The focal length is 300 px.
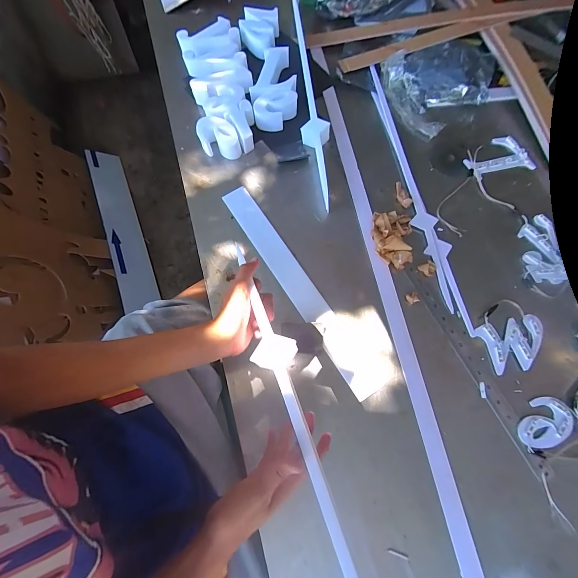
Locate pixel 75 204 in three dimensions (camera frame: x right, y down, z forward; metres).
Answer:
(-0.921, -0.363, 1.308)

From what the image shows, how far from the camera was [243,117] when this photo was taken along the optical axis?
2.041 ft

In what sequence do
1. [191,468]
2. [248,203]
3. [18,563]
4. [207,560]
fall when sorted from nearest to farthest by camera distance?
[18,563] < [207,560] < [191,468] < [248,203]

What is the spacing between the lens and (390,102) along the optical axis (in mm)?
665

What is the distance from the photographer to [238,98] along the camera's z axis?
2.041 ft

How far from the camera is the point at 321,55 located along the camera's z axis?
2.368 feet

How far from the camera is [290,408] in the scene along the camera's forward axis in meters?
0.337

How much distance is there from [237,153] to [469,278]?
0.509m

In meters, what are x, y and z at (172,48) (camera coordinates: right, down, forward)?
(-0.315, -0.648, 0.818)

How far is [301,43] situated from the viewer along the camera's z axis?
2.361 feet

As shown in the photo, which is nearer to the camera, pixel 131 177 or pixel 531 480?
pixel 531 480

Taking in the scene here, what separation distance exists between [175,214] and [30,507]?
4.645ft

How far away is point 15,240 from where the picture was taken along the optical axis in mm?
1000

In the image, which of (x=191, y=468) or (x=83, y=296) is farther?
(x=83, y=296)

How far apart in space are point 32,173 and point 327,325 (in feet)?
4.640

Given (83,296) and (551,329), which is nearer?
(551,329)

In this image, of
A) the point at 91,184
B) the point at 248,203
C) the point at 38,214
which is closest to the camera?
the point at 248,203

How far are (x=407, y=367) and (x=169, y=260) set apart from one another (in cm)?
118.8

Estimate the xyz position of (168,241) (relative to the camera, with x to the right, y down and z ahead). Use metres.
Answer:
(-0.572, -0.224, 1.440)

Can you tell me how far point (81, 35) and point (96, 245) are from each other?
3.547 feet

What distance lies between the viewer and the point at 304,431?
0.328 meters

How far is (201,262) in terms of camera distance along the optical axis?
0.574 meters

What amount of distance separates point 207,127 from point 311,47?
13.98 inches
